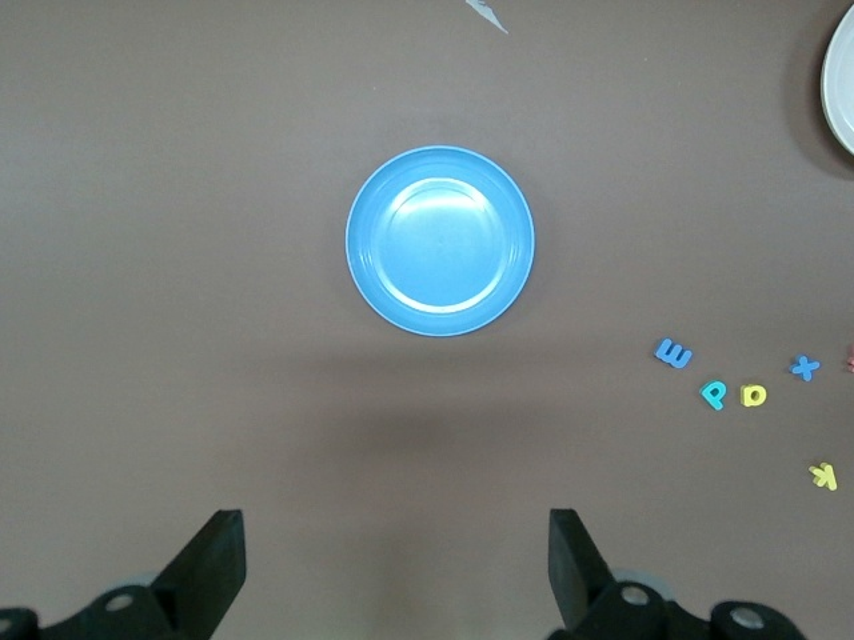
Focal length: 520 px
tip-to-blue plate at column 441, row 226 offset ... Right: 2.0 centimetres, up: 13.4 centimetres, forward: 40.0 centimetres.
